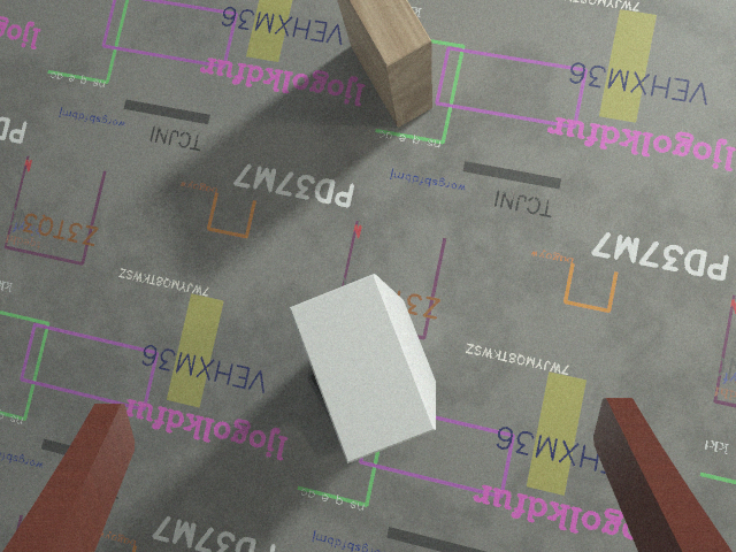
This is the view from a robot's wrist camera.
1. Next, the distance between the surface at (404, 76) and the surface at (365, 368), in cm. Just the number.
25.0
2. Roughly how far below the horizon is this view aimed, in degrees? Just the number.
82
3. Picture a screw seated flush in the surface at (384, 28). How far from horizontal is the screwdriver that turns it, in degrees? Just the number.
90
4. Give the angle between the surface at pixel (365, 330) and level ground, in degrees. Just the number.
0
